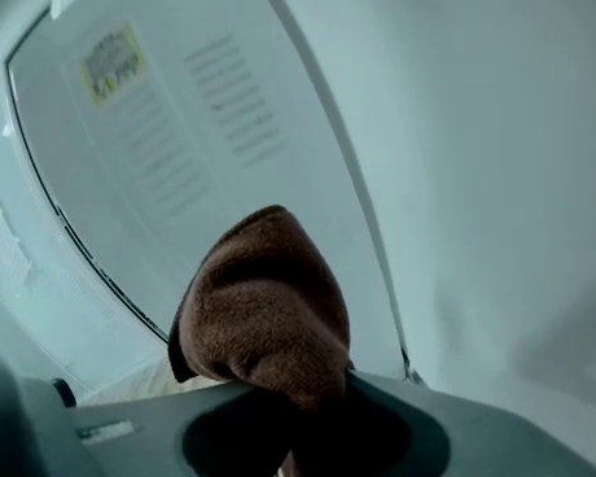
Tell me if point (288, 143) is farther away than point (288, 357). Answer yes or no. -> yes
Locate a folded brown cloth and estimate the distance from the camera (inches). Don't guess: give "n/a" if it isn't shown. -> (267, 307), 3.1 in
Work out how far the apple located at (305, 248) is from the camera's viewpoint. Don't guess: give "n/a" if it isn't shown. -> n/a
